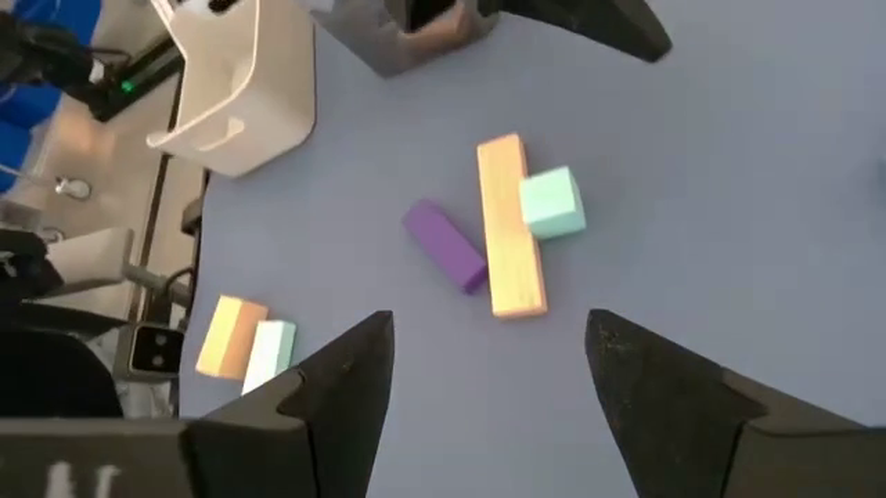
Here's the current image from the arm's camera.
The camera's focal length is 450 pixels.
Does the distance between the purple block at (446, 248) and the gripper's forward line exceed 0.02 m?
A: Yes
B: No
A
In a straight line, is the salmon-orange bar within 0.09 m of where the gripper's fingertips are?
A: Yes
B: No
B
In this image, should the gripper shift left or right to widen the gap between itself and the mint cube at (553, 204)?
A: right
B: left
B
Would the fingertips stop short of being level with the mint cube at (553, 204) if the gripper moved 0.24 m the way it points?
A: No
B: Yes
A
